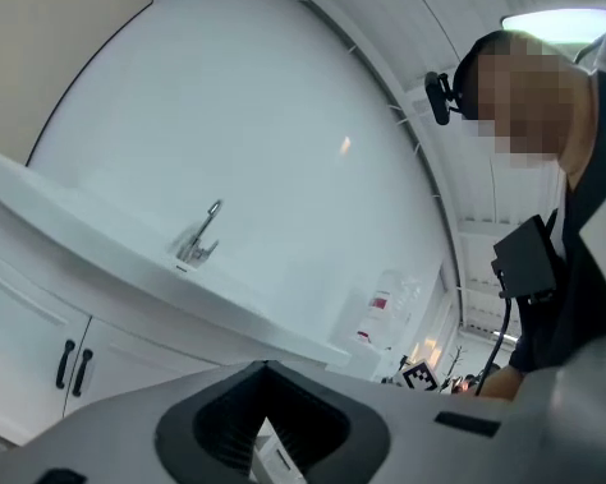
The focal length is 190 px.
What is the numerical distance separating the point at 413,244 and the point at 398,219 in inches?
18.12

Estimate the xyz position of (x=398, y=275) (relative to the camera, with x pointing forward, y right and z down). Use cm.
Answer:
(115.2, 58.9, 19.1)

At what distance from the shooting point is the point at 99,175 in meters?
0.469

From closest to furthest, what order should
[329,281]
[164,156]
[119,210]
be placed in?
[119,210]
[164,156]
[329,281]

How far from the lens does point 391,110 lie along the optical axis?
1687 millimetres

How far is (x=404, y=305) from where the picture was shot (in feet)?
3.488

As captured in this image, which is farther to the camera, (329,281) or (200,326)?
(329,281)

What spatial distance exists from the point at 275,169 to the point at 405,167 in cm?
148.4

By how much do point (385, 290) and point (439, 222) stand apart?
6.820 ft

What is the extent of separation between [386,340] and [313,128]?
4.297 ft

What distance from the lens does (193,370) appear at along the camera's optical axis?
308 millimetres

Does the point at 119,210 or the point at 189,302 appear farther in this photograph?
the point at 119,210

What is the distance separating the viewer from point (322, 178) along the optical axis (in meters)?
1.139

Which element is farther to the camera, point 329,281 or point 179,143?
point 329,281

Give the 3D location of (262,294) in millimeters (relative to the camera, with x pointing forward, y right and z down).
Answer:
(917, -196, 261)

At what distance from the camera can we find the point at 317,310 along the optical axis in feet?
3.809

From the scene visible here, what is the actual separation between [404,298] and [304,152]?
1.002m

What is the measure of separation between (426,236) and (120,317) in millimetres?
2686

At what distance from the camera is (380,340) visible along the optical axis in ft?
3.399

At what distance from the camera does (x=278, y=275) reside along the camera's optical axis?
0.970 m

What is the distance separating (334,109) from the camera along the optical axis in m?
1.203

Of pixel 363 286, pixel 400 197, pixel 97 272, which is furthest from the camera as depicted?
pixel 400 197

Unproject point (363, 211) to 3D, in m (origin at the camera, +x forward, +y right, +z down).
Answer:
(1.392, 0.434, -0.221)
